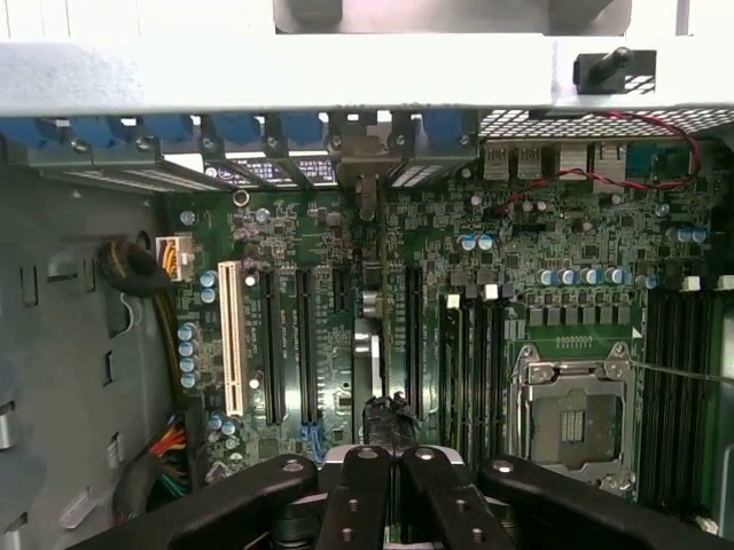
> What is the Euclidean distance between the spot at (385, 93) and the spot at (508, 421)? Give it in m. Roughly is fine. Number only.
0.22
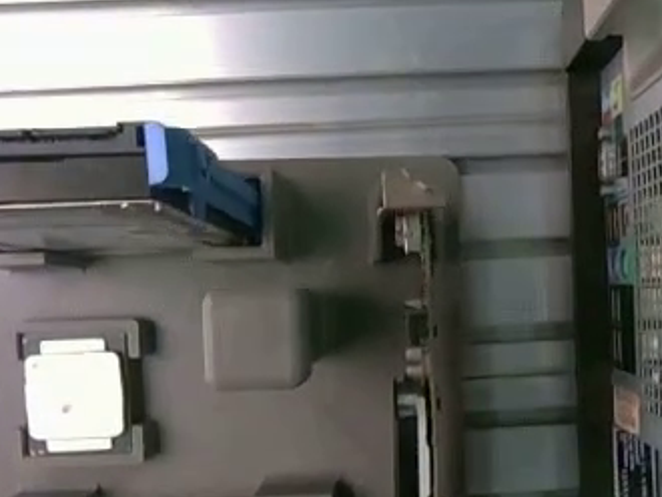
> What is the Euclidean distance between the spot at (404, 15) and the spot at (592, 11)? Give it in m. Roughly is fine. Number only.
0.10
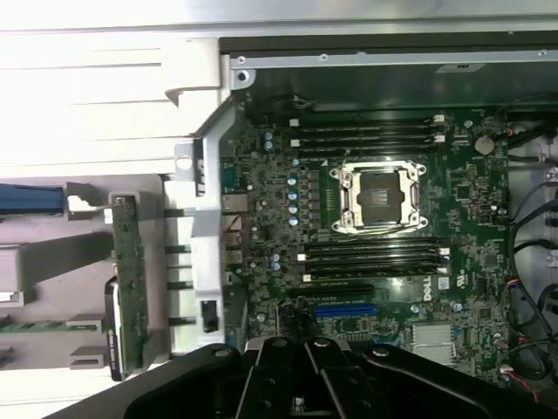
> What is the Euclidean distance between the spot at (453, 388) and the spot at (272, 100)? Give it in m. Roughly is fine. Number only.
0.26
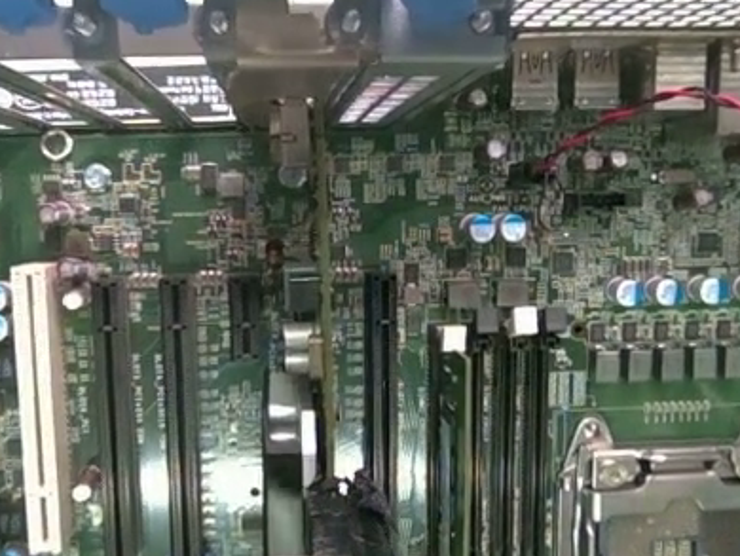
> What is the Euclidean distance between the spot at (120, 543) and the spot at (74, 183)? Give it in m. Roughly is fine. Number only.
0.11
